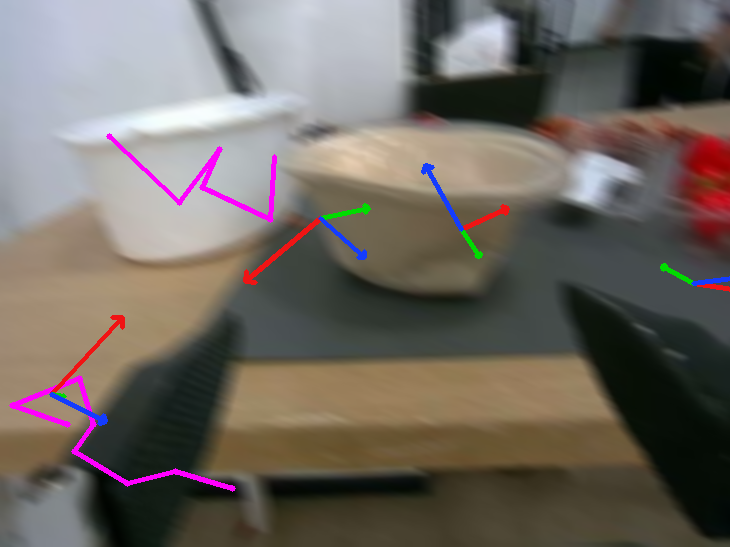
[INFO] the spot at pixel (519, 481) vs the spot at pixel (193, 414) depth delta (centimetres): 99.7
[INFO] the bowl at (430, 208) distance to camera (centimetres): 21.5
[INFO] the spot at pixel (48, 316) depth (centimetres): 30.5
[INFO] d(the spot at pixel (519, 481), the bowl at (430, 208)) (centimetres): 106.2
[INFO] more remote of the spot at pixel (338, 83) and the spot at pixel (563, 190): spot at pixel (338, 83)
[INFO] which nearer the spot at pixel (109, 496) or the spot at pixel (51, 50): spot at pixel (109, 496)
